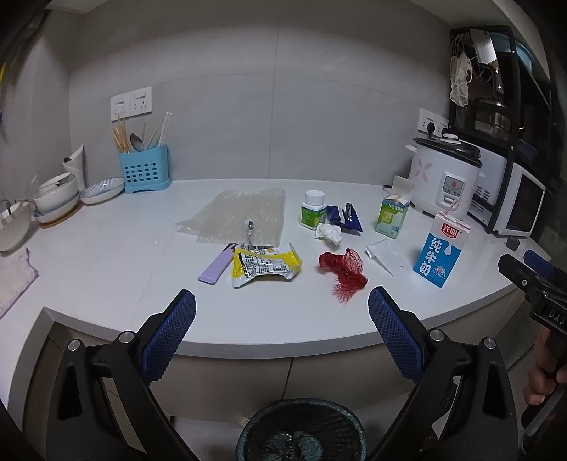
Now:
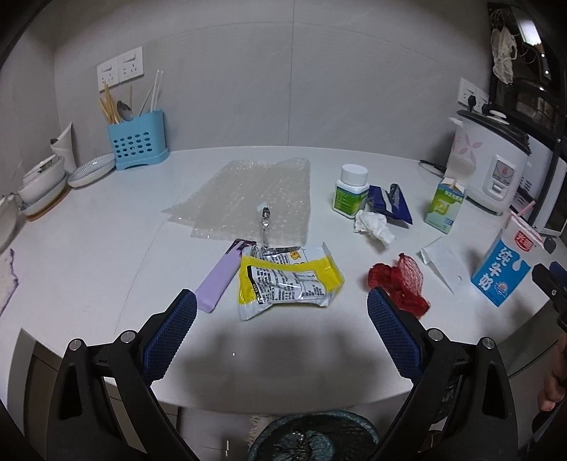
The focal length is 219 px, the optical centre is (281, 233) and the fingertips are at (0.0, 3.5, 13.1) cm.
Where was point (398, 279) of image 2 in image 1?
[342, 263]
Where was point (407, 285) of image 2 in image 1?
[350, 267]
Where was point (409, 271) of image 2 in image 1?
[352, 259]
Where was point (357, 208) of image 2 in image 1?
[317, 221]
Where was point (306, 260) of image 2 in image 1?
[278, 253]
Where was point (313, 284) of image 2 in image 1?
[281, 264]
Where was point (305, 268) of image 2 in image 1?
[276, 257]
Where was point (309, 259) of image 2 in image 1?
[280, 252]
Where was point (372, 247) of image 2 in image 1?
[328, 248]
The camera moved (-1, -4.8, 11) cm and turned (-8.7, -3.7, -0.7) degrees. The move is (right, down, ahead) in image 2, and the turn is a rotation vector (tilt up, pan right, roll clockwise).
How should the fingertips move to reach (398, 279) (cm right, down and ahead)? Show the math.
In image 1: (342, 263)
Lens distortion: too large to triangulate
Depth by eye ~ 18.8 cm
Right of the camera ~ 11.5 cm
Down from the camera ~ 4.5 cm
From the fingertips = (right, down, depth) - fingertips = (11.5, 4.5, 18.8) - (0.0, 3.5, 13.1) = (11.5, 1.0, 5.7) cm
Between the fingers? no
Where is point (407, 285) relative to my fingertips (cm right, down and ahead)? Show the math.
In image 1: (350, 267)
Lens distortion: too large to triangulate
Depth by eye ~ 18.8 cm
Right of the camera ~ 12.7 cm
Down from the camera ~ 5.3 cm
From the fingertips = (right, down, depth) - fingertips = (12.7, 5.3, 18.8) - (0.0, 3.5, 13.1) = (12.7, 1.8, 5.7) cm
Between the fingers? no
